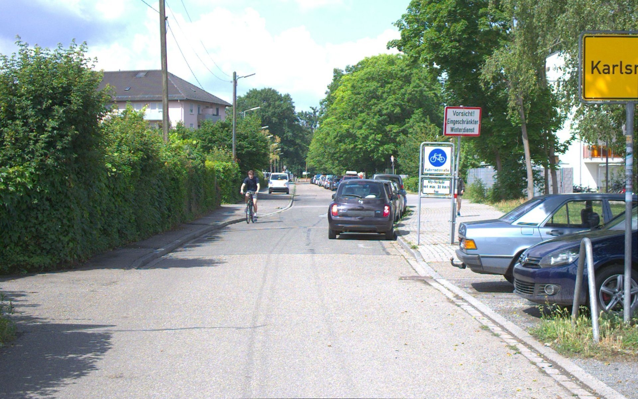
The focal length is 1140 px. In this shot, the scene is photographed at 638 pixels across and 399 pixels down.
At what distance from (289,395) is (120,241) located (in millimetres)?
14929

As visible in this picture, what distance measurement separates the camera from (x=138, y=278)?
17228 mm

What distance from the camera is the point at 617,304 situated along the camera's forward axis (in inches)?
474

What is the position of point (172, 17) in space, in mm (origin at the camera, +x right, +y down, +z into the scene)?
(-4046, -4937, 31850)

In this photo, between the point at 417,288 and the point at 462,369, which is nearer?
the point at 462,369

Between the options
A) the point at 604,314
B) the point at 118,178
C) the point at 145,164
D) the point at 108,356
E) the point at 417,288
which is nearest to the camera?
the point at 108,356

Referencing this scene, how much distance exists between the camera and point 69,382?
840cm

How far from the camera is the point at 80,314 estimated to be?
41.3 feet

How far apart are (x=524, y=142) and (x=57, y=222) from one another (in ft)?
116

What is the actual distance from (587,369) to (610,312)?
274 cm

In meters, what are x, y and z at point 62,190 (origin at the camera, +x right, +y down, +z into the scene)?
(-4.07, -0.08, 18.26)

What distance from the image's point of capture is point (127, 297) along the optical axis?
47.6ft

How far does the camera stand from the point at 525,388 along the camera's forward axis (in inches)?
340

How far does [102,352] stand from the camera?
9.91 metres

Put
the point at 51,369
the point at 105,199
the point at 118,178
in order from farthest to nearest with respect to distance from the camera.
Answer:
the point at 118,178 → the point at 105,199 → the point at 51,369

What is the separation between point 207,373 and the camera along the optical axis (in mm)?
8919

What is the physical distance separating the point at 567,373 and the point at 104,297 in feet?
23.5

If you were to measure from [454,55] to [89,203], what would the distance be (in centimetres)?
3208

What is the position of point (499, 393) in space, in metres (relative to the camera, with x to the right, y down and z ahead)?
(1.34, 1.44, 8.35)

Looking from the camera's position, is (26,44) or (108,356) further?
(26,44)

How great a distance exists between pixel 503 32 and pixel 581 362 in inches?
1529

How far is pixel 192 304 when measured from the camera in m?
13.8

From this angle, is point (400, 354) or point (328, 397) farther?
point (400, 354)
